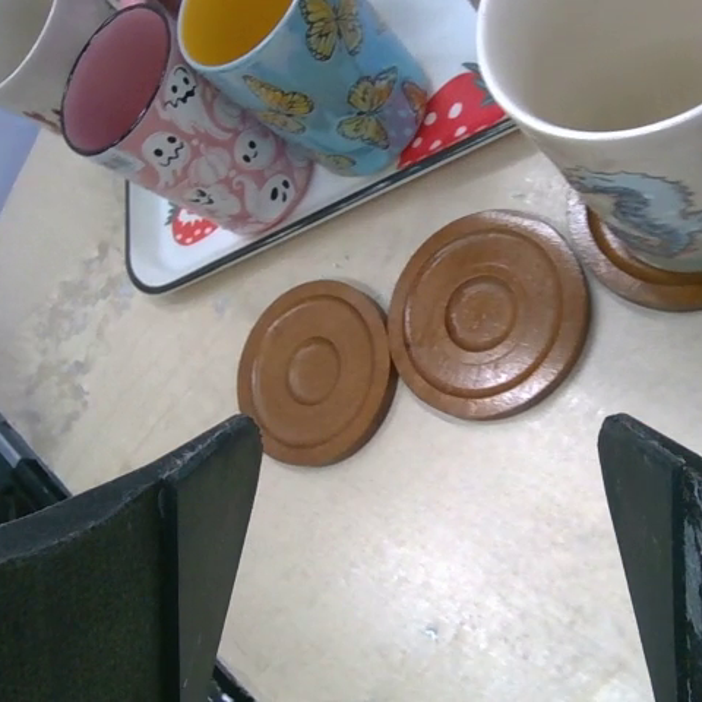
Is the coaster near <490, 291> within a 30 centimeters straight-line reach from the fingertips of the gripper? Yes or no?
yes
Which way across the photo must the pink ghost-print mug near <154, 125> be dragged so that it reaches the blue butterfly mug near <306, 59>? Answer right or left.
right
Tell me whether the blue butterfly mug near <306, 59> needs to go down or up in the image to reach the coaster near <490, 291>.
down
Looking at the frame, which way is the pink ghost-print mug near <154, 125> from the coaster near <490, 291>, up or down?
up
